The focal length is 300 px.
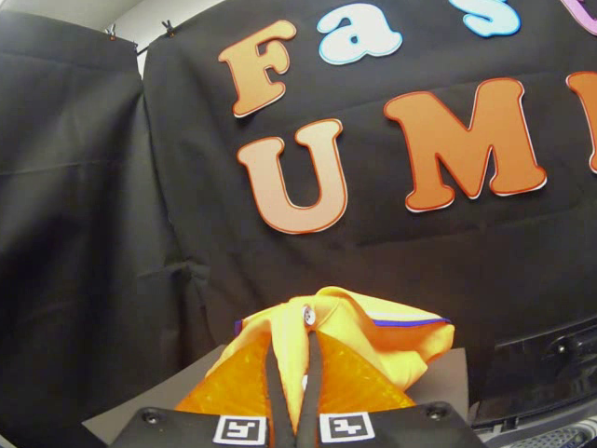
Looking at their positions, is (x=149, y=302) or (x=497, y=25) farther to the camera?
(x=149, y=302)

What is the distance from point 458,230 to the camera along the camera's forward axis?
68.5 centimetres

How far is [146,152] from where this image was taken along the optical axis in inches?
38.61

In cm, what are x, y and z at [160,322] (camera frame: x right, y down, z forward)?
(-44.3, 37.3, 87.3)

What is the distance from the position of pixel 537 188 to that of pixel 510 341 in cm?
49.6

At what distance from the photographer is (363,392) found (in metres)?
0.087

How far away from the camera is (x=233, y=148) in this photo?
0.933 meters

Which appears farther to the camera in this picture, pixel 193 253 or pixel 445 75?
pixel 193 253

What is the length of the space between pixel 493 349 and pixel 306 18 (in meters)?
1.314

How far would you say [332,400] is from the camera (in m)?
0.083

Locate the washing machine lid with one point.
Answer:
(574, 359)

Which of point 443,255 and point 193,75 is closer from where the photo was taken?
point 443,255

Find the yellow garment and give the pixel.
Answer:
[383, 332]

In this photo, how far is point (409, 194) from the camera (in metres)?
0.719

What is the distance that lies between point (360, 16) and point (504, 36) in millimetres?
441

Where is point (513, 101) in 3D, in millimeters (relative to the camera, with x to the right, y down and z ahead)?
(543, -340, 564)

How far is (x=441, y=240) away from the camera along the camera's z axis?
0.708m

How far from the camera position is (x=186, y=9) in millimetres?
1031

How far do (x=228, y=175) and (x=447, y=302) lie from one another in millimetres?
786
